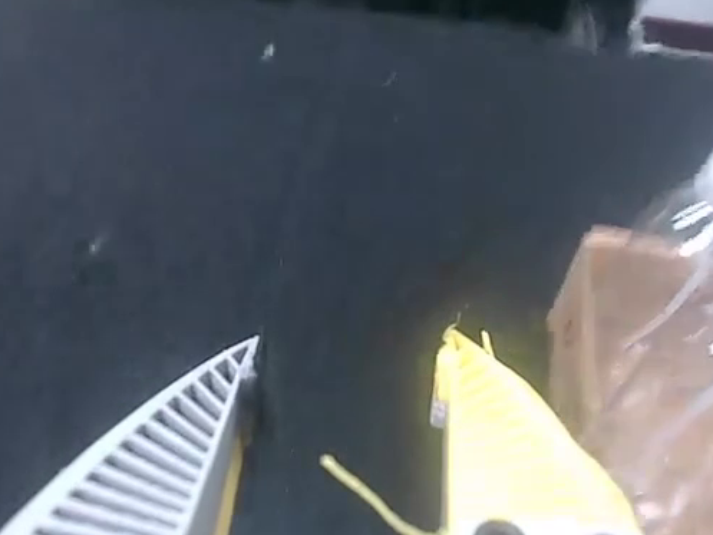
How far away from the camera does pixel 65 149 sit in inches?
14.86

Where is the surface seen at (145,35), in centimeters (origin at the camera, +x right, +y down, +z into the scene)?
(-15.1, -16.7, 45.7)

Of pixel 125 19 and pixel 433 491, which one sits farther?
pixel 125 19

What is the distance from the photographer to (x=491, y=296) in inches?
12.44

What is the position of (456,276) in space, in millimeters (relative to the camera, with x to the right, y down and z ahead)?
(50, 4, 324)

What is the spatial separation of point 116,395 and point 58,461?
0.03m

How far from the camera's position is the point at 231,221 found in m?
0.34

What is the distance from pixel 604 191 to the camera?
36.4 cm

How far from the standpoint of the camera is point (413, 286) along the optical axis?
1.052ft

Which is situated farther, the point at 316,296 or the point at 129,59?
the point at 129,59

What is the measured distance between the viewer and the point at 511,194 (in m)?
0.36

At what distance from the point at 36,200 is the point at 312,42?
0.21 m

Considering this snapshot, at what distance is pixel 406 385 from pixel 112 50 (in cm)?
31.8

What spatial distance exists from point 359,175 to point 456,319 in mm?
107

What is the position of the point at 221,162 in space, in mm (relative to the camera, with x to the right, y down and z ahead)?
(-78, -61, 372)

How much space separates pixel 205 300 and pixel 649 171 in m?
0.26

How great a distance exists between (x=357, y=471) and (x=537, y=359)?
0.10 meters

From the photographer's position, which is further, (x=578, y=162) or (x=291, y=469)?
(x=578, y=162)

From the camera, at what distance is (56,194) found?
0.35 metres

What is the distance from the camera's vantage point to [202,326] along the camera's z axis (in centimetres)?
30.4

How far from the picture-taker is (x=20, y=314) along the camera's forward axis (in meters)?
0.31
